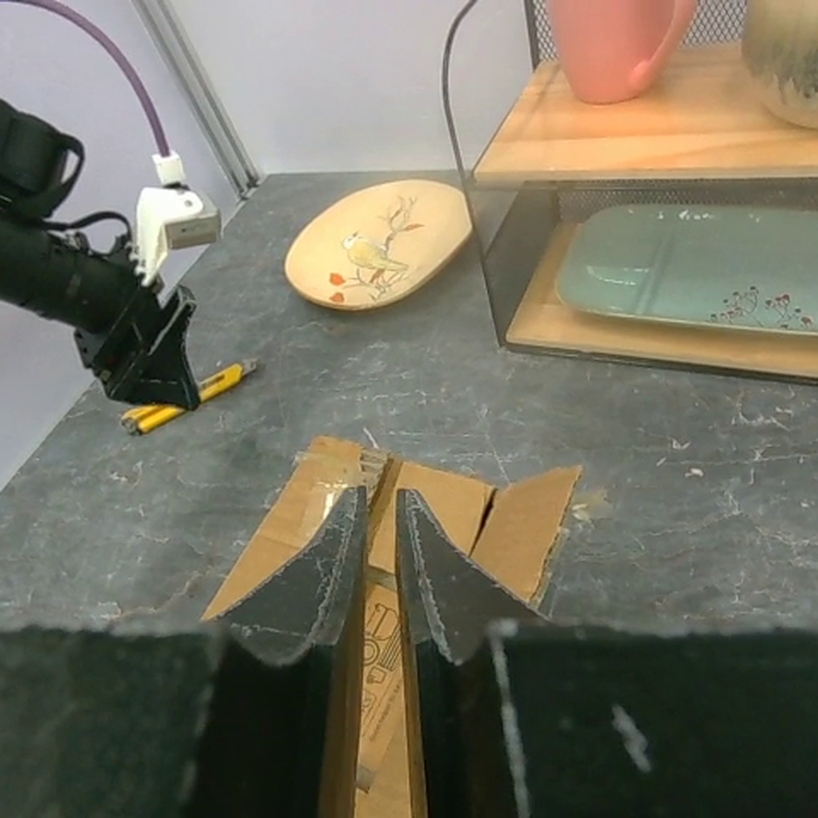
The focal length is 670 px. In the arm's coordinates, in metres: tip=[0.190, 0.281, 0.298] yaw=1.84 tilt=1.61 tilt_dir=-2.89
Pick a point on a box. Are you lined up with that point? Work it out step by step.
Box: pixel (508, 527)
Going straight down, the gripper lands at: (559, 797)
Error right in the picture: about 0.011 m (measured parallel to the ground, though from here the point appears left of the landing spot)
Error up in the picture: about 0.075 m
Picture right, in the arm's axes = (cos(yaw), sin(yaw)) = (cos(1.84), sin(1.84)) = (-0.266, 0.964)
Picture up, in the arm's axes = (-sin(yaw), cos(yaw)) = (-0.964, -0.266)
Move = error right * picture right + error up * picture up = 0.011 * (-0.266, 0.964) + 0.075 * (-0.964, -0.266) = (-0.075, -0.009) m
New position = tip + move = (0.190, 0.281) + (-0.075, -0.009) = (0.115, 0.272) m
Length of the move = sqrt((-0.075)^2 + (-0.009)^2) = 0.076 m
Lined up (within 0.02 m)? 0.076 >= 0.02, so no
